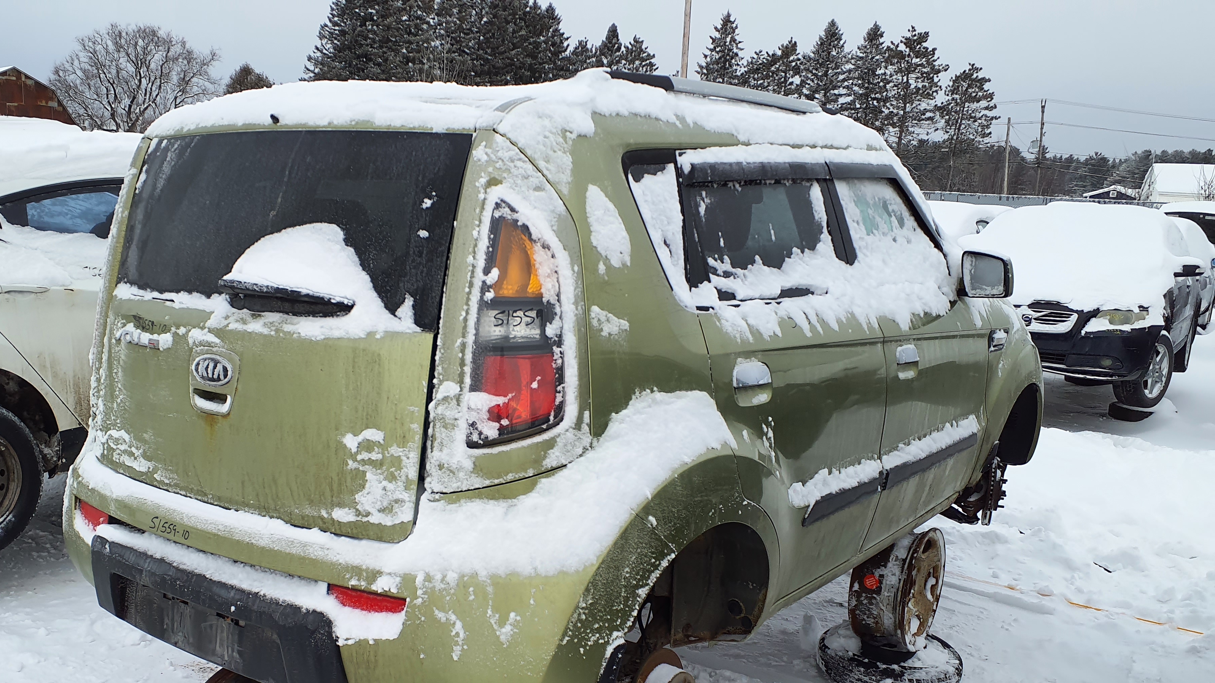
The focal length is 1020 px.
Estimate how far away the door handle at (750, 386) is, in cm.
222.2
